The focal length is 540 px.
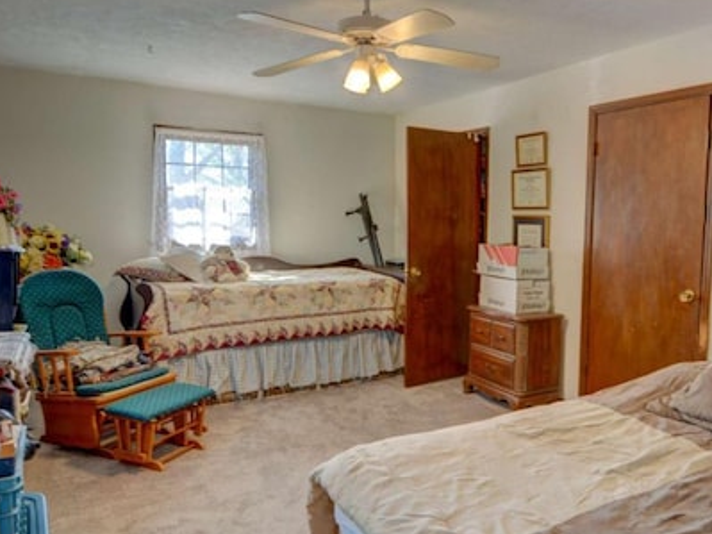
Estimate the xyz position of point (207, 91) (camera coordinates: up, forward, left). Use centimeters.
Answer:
(153, 487, 127)

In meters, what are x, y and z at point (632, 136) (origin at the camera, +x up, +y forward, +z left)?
(0.79, 3.12, -1.68)

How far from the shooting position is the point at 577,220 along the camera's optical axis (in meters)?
3.57

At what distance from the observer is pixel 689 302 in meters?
2.84

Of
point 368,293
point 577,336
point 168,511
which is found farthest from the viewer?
point 368,293

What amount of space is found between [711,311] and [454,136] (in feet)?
7.52

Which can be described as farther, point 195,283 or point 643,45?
point 195,283

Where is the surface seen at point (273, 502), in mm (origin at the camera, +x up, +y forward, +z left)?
(-1094, 2600, 369)

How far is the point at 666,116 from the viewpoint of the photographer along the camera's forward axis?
2.92 metres

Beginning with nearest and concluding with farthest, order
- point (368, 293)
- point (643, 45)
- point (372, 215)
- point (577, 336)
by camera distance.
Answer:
point (643, 45) → point (577, 336) → point (368, 293) → point (372, 215)

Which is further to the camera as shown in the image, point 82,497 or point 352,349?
point 352,349

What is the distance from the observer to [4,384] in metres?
1.86

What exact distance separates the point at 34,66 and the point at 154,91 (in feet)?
2.72

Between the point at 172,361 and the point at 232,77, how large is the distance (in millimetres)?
2163

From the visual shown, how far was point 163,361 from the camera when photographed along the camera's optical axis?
150 inches

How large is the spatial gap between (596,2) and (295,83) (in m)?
2.50

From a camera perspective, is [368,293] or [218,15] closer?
[218,15]

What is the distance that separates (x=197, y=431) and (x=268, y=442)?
1.39 ft

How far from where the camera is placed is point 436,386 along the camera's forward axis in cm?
423

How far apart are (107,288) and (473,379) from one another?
10.2 feet

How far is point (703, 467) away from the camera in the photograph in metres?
1.49

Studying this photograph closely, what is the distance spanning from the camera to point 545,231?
3841 millimetres

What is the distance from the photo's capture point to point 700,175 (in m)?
2.76
